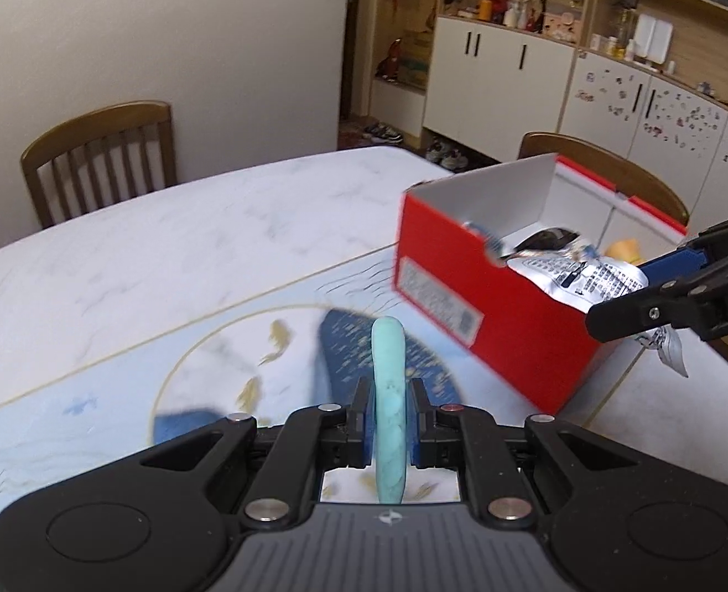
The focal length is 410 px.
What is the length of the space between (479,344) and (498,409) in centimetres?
6.0

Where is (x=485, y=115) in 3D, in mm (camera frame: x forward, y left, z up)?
(2211, -707, 1066)

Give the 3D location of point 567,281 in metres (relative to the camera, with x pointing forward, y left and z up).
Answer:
(0.196, -0.105, 0.007)

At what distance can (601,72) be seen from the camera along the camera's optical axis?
153.2 cm

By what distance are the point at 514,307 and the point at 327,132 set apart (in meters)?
1.274

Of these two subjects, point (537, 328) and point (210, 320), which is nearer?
point (537, 328)

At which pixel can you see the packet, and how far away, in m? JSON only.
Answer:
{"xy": [596, 277], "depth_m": 0.195}

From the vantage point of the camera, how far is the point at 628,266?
0.673 ft

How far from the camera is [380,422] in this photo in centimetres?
12.4

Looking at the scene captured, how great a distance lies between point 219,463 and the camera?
0.073 meters

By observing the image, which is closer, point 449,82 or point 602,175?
point 602,175

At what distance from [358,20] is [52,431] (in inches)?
129.00

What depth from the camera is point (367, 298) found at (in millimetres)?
409

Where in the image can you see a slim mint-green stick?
(389, 357)

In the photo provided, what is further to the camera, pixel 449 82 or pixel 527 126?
pixel 449 82

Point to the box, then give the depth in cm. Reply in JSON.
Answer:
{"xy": [504, 318], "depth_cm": 31.1}

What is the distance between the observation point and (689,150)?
1323 mm

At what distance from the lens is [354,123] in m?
3.077

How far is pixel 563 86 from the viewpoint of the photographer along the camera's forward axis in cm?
172.4

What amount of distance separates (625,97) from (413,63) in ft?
4.958
